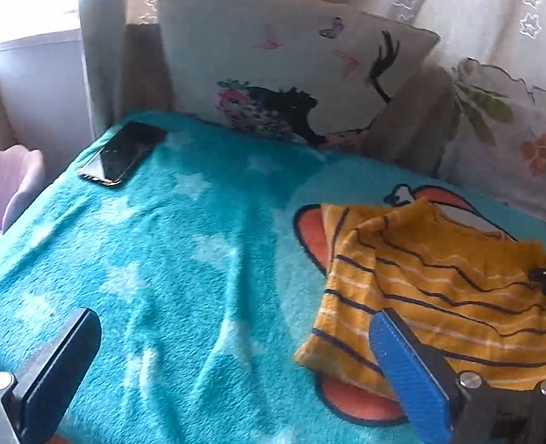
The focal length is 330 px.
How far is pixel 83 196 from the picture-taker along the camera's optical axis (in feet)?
1.314

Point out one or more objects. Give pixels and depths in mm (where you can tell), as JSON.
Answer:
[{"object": "floral pillow", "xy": [545, 137]}, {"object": "turquoise fleece blanket", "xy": [161, 265], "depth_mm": 347}, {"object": "small mustard-yellow sweater", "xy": [439, 286], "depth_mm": 328}, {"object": "printed pillow", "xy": [281, 75], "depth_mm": 399}, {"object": "black phone", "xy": [122, 151], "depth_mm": 471}]

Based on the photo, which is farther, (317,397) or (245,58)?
(245,58)

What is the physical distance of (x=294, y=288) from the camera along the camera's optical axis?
1.142 ft

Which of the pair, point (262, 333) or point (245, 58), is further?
point (245, 58)

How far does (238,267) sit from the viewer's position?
35.2cm

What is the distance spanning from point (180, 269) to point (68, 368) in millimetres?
275

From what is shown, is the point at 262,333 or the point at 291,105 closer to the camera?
the point at 262,333

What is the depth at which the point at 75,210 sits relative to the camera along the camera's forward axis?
381 mm

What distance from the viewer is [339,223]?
37.1 cm

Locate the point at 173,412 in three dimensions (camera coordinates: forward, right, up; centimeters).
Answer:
(23.9, -8.2, -16.8)

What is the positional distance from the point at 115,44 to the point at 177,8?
0.186 meters

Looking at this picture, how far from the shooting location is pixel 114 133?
0.515 metres

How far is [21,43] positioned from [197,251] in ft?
2.624

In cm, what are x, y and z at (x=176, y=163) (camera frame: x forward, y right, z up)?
(47.1, -14.5, 9.0)

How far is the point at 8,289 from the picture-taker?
285 mm

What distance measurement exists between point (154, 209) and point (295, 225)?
184 millimetres

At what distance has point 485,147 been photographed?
0.431m
